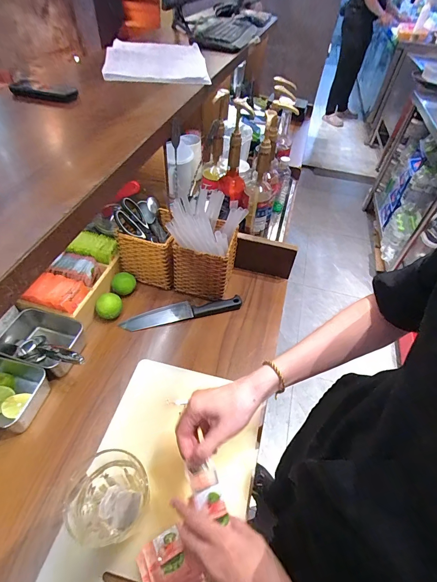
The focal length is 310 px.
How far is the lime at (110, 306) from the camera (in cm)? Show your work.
Edges: (109, 292), (109, 321)
True size across the view ≈ 6.2 cm
Apparent size = 321 − 292 = 29 px
Distance = focal length × true size ÷ apparent size = 310 × 6.2 ÷ 29 = 66.3 cm
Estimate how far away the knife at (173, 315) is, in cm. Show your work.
Edges: (119, 325), (241, 299)
True size across the view ≈ 28.1 cm
Apparent size = √((241 − 119)² + (325 − 299)²) = 125 px
Distance = focal length × true size ÷ apparent size = 310 × 28.1 ÷ 125 = 69.7 cm
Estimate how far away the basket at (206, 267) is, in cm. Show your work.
Edges: (174, 289), (237, 230)
True size across the view ≈ 20.1 cm
Apparent size = √((237 − 174)² + (289 − 230)²) = 86 px
Distance = focal length × true size ÷ apparent size = 310 × 20.1 ÷ 86 = 72.5 cm
